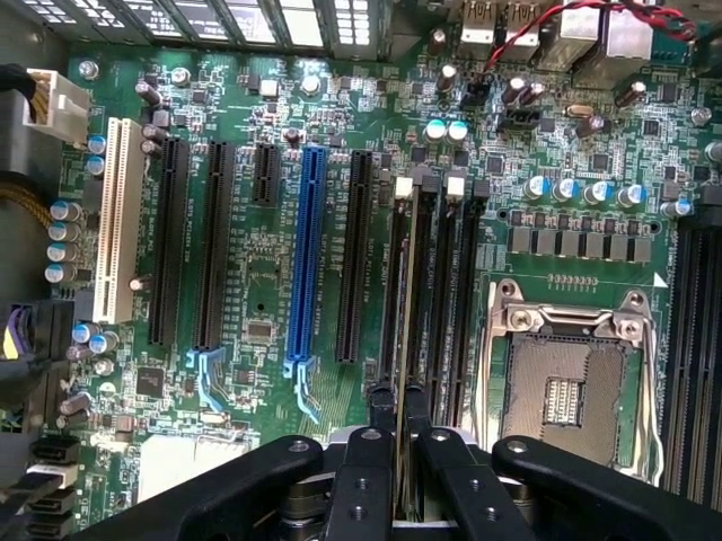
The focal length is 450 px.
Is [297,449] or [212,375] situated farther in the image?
[212,375]

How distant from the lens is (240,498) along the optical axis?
85 millimetres

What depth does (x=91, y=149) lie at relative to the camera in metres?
0.189

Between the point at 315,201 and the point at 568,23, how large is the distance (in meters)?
0.117

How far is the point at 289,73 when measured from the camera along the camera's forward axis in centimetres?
19.5

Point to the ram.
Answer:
(406, 293)

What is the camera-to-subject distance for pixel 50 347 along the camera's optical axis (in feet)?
0.603

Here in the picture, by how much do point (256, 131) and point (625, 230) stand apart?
167 millimetres

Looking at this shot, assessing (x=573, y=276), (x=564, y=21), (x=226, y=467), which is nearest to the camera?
(x=226, y=467)

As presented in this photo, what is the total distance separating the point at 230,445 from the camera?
0.192 meters

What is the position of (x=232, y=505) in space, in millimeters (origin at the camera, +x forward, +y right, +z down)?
(83, -24, 44)

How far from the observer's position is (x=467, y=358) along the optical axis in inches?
7.45

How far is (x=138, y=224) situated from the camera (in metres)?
0.195

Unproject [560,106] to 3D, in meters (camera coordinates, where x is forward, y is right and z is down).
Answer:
(0.192, 0.087, -0.074)

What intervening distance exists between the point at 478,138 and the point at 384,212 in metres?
0.053

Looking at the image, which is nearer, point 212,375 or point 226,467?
point 226,467

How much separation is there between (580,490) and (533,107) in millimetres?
159

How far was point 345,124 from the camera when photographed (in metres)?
0.195
